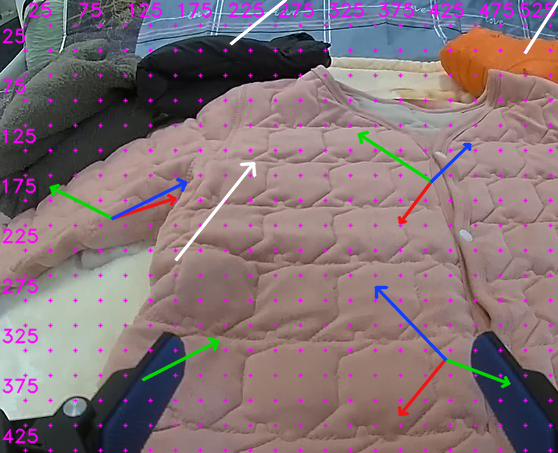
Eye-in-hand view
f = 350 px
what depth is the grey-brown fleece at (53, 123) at I'd say 0.338 m.
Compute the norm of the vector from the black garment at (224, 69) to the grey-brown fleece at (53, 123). About 0.213 m.
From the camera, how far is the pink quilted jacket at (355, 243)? Looks like 0.236 m.
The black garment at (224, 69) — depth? Maybe 0.367 m.
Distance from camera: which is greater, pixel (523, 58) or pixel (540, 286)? I think pixel (523, 58).
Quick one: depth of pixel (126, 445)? 0.070 m, roughly.
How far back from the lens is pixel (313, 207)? Approximately 0.263 m.
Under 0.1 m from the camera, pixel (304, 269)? No
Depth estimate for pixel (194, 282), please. Close to 0.198 m.
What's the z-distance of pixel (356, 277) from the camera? 0.216 m, roughly.
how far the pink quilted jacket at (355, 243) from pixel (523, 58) I'd say 0.375 m.
